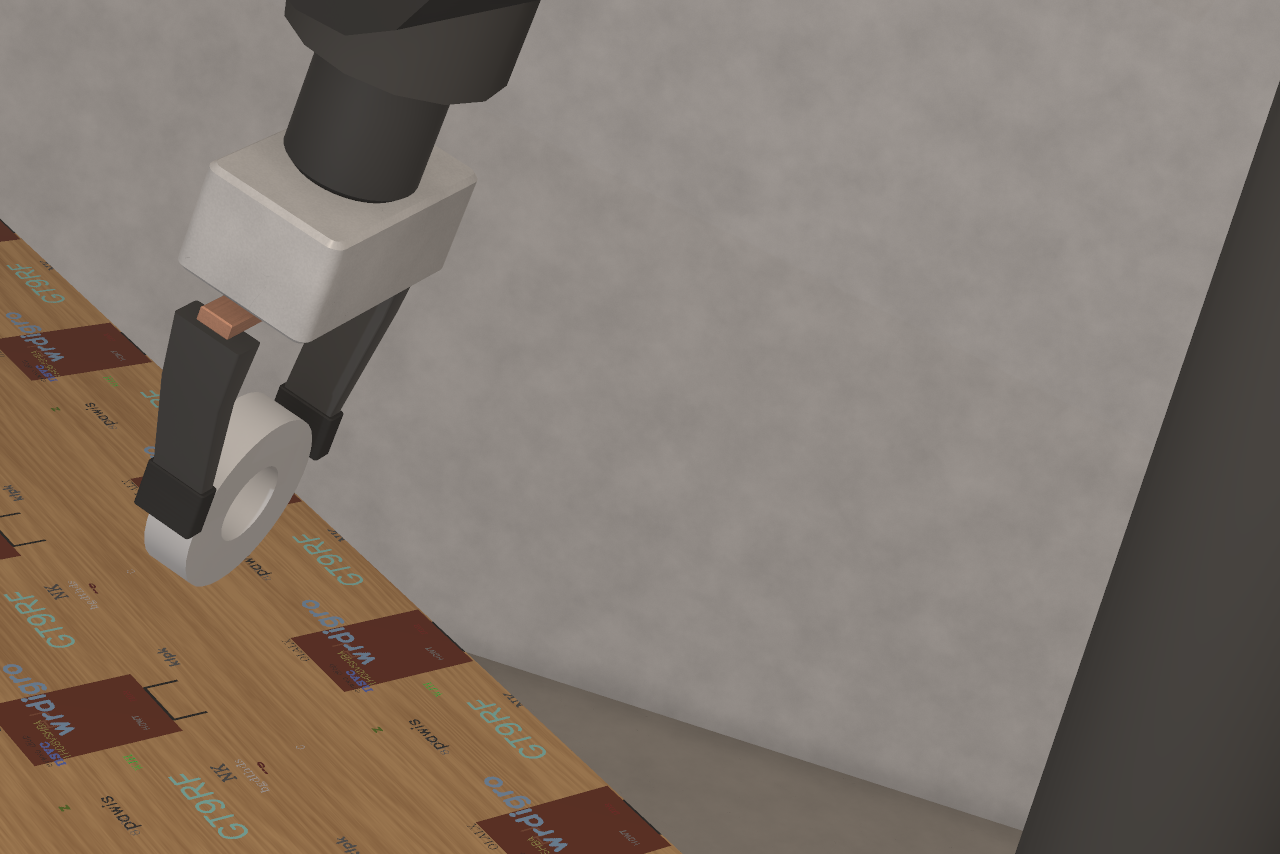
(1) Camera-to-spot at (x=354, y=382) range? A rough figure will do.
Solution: 43in
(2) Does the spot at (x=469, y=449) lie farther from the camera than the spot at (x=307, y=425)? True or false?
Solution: true
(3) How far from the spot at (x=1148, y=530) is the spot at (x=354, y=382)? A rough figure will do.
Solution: 15in
